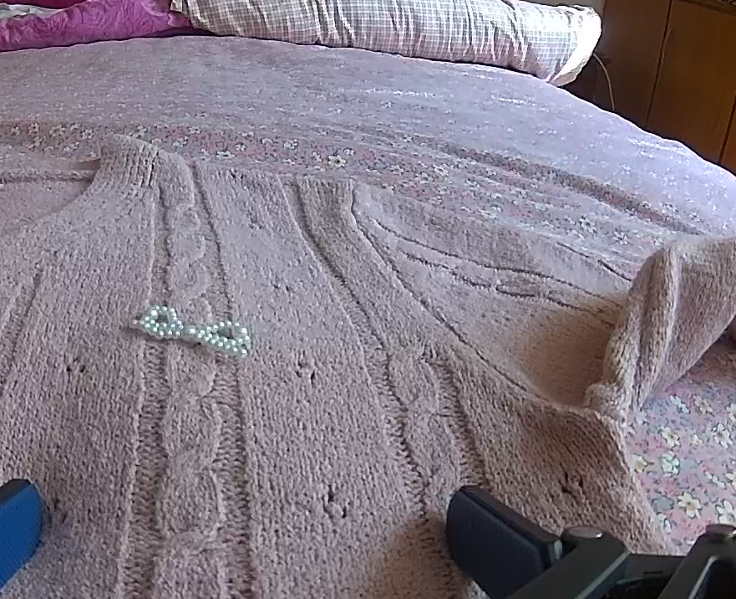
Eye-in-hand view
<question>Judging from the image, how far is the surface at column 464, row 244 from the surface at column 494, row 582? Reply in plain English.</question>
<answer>Just about 7.9 in.</answer>
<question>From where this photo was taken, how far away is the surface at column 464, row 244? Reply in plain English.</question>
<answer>Maybe 11.3 in.</answer>
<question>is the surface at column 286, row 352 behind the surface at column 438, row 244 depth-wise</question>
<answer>No</answer>
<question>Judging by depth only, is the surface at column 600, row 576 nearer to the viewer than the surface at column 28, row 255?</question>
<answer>Yes</answer>
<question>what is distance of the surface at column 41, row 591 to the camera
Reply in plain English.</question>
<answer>Looks like 4.0 in.</answer>
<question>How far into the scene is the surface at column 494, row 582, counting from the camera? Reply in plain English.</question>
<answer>4.0 in from the camera.</answer>
